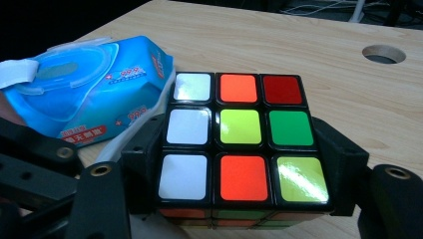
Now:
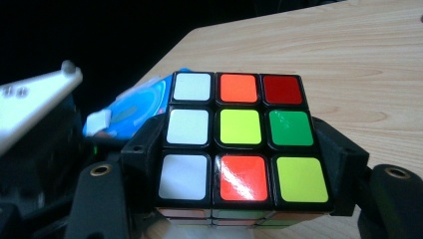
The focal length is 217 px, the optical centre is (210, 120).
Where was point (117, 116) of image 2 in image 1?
[46, 71]
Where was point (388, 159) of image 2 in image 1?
hidden
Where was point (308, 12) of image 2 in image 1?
[275, 17]
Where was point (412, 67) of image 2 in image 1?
[352, 89]
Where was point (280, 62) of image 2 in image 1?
[243, 57]
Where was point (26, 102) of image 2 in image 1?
out of view
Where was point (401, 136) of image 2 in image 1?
hidden
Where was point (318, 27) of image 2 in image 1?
[282, 34]
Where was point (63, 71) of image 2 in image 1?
out of view
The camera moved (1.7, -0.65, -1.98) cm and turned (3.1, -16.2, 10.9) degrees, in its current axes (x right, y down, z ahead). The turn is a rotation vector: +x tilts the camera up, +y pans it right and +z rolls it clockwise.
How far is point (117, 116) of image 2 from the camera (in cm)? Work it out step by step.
Same point in image 1: (46, 71)
Lens distortion: small
With the camera's turn undone = (46, 71) rotated by (-3.1, 16.2, -10.9) degrees = (124, 111)
Parallax in x = 124 − 117 = 7 px, too small to triangulate
Depth by eye ≈ 30.4 cm
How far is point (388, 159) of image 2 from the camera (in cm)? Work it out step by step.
Same point in image 1: hidden, so can't triangulate
Depth by eye ≈ 17.6 cm
